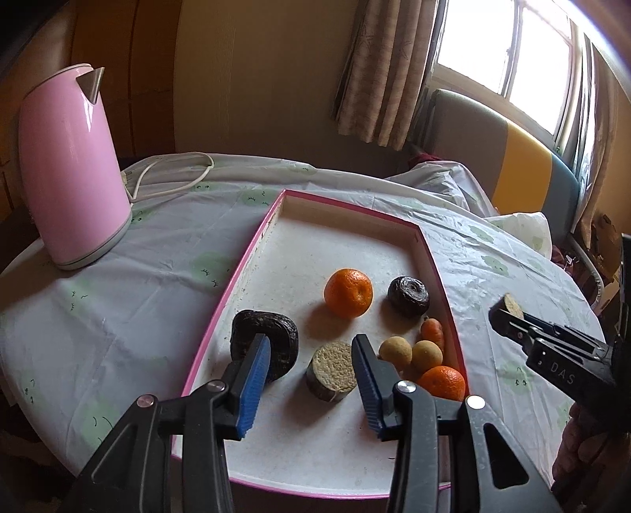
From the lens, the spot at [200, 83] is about 98.2 centimeters away.
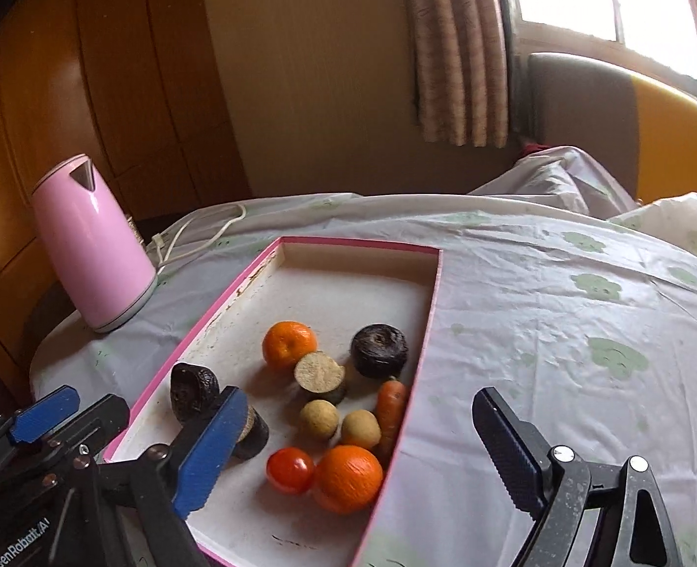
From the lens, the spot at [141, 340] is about 29.3 centimeters away.
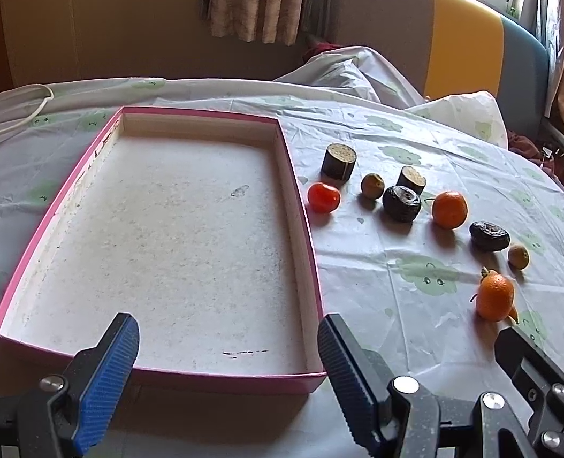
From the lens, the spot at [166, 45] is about 113.8 centimeters away.
